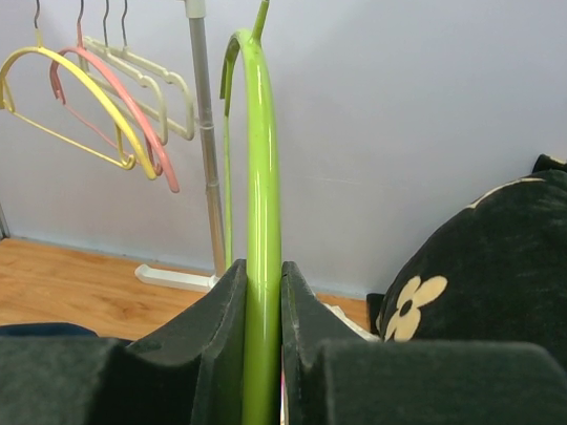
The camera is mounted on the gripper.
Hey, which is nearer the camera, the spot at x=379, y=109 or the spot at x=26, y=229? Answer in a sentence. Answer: Comparing how far the spot at x=379, y=109 and the spot at x=26, y=229 are from the camera, the nearer is the spot at x=379, y=109.
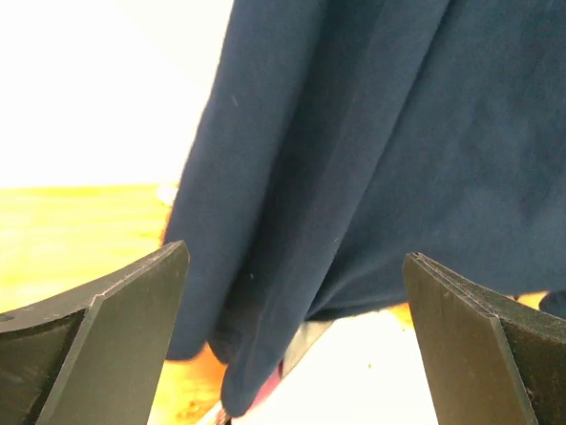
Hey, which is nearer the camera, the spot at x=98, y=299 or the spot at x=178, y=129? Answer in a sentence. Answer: Comparing how far the spot at x=98, y=299 and the spot at x=178, y=129 are from the camera, the nearer is the spot at x=98, y=299.
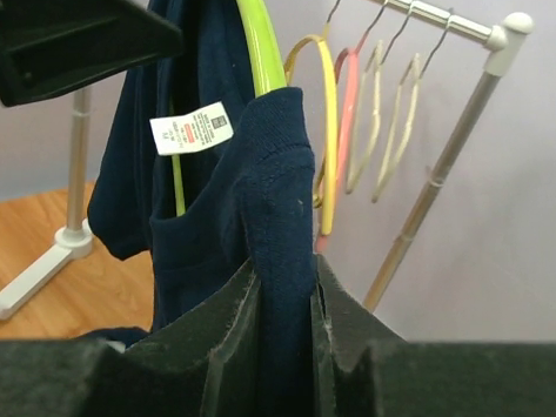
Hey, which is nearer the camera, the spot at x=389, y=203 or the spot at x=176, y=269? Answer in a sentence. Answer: Comparing how far the spot at x=389, y=203 and the spot at x=176, y=269 are from the camera, the nearer is the spot at x=176, y=269.
